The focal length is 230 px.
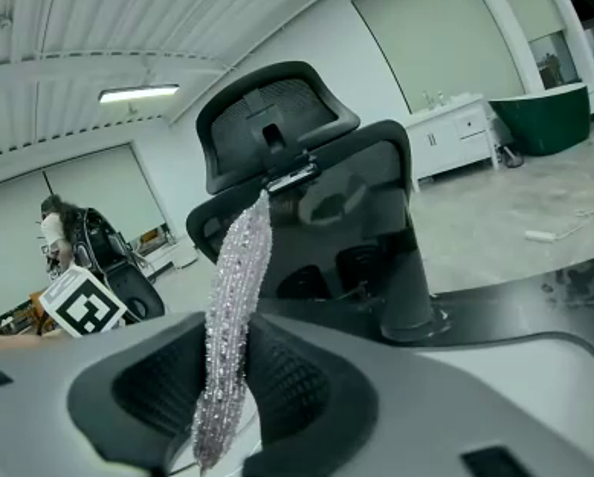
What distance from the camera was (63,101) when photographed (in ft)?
5.157

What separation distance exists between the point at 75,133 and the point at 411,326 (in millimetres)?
4610

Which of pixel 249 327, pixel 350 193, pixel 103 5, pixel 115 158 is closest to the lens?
pixel 249 327

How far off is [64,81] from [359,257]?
3.220 meters

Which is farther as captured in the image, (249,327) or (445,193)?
(445,193)

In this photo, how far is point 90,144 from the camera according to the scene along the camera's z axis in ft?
8.674

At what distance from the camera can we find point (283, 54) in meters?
2.750

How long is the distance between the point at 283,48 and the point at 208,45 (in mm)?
1097

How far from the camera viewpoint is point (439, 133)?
2275mm

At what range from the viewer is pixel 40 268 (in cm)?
211.1

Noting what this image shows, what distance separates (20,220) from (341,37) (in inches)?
210.03

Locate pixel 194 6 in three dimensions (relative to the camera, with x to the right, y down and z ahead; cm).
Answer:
(-90.4, -238.4, 149.7)

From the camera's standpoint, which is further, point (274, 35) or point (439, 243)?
point (274, 35)

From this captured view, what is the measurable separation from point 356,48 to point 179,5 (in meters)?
2.211

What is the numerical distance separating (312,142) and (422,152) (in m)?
2.596

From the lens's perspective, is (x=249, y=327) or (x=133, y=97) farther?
(x=133, y=97)

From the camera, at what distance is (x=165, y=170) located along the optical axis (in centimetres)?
388.3

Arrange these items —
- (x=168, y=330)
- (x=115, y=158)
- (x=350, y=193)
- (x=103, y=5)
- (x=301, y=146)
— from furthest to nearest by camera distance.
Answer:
(x=115, y=158)
(x=103, y=5)
(x=350, y=193)
(x=301, y=146)
(x=168, y=330)

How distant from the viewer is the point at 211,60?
9.064ft

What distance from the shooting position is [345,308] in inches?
15.91

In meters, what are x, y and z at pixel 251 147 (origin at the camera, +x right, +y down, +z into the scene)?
(-0.082, -0.172, 0.409)

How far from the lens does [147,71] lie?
1.919m

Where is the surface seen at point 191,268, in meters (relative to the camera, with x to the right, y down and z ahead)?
(-1.577, 0.495, 3.281)
